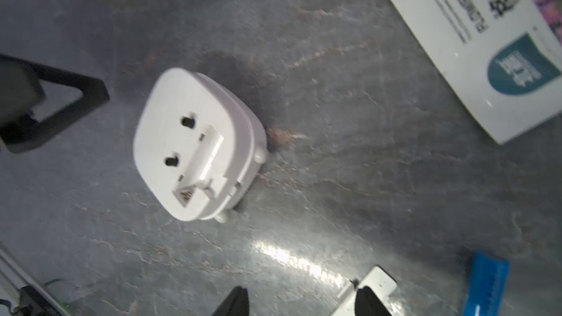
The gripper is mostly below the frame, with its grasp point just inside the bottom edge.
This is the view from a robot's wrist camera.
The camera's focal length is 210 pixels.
Query: Report the horizontal and vertical correction that brings the gripper in line with the blue battery located at x=489, y=268. Use m.
Result: Shift it 0.096 m to the right and 0.003 m up.
